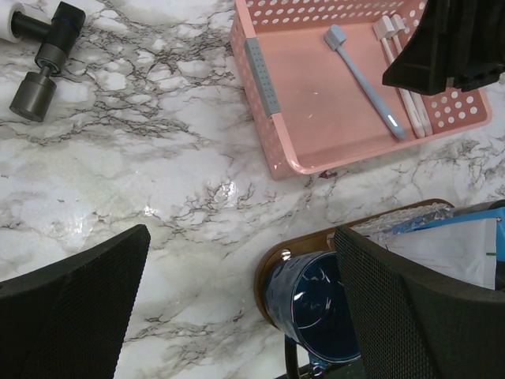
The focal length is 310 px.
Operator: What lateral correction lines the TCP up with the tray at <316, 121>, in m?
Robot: 0.087 m right.
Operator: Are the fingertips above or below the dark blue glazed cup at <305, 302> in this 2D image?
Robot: Above.
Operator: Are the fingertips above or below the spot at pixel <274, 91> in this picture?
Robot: Below.
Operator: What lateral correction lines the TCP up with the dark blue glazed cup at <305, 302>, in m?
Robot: 0.060 m right.
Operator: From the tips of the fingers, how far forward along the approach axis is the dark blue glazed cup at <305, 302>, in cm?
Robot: 4.0 cm.
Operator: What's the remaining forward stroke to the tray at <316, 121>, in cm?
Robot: 24.8 cm.
